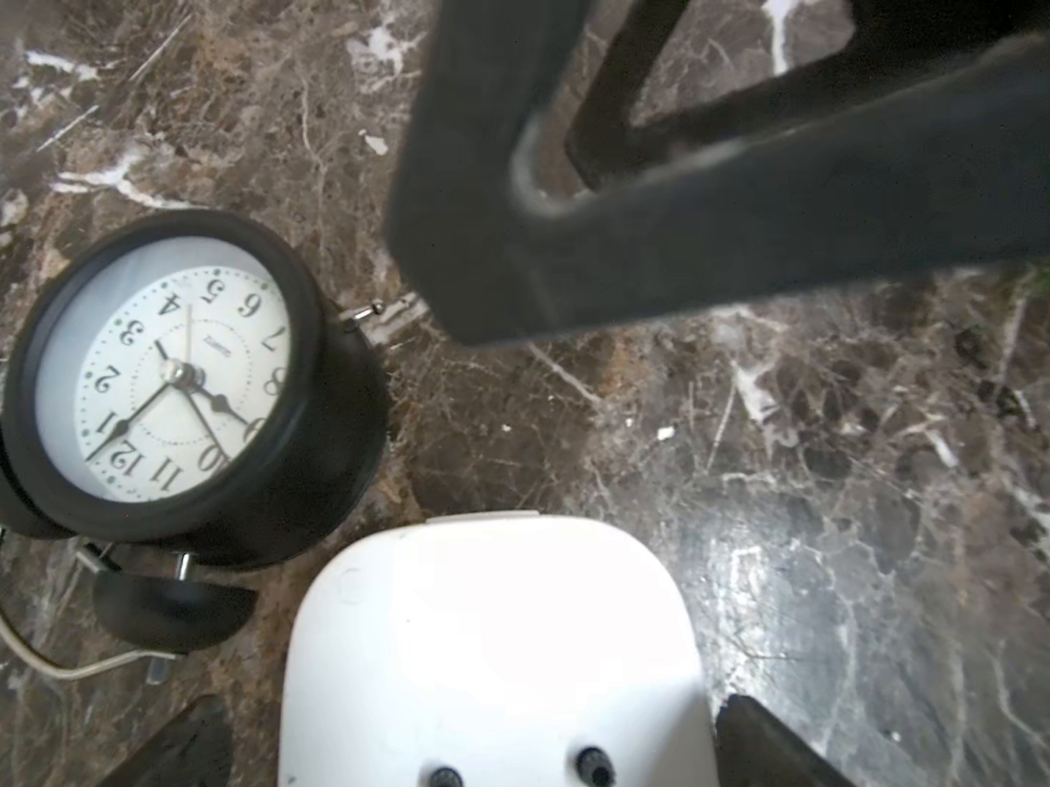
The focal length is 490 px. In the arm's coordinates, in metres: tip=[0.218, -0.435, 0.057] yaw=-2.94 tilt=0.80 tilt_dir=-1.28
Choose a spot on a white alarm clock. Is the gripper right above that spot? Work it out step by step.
White alarm clock: at (487, 648)
Where the gripper would land: (477, 717)
Error right in the image ≈ 0.002 m
Error up in the image ≈ 0.012 m
Image right, in the arm's axes = (cos(yaw), sin(yaw)) = (cos(-2.94), sin(-2.94)) = (-0.980, -0.200)
Image up, in the arm's axes = (-sin(yaw), cos(yaw)) = (0.200, -0.980)
Move = error right × image right + error up × image up = 0.002 × (-0.980, -0.200) + 0.012 × (0.200, -0.980) = (0.000, -0.012) m
New position = tip + move = (0.218, -0.435) + (0.000, -0.012) = (0.218, -0.447) m
Length of the move = √(0.000² + (-0.012)²) = 0.012 m
Lined up (within 0.02 m)? 0.012 < 0.02, so yes
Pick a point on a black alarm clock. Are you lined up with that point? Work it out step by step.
Black alarm clock: at (174, 383)
Where the gripper would land: (477, 717)
Error right in the image ≈ -0.076 m
Error up in the image ≈ 0.071 m
Image right, in the arm's axes = (cos(yaw), sin(yaw)) = (cos(-2.94), sin(-2.94)) = (-0.980, -0.200)
Image up, in the arm's axes = (-sin(yaw), cos(yaw)) = (0.200, -0.980)
Move = error right × image right + error up × image up = -0.076 × (-0.980, -0.200) + 0.071 × (0.200, -0.980) = (0.089, -0.054) m
New position = tip + move = (0.218, -0.435) + (0.089, -0.054) = (0.307, -0.489) m
Length of the move = √(0.089² + (-0.054)²) = 0.104 m
Lined up (within 0.02 m)? 0.104 ≥ 0.02, so no
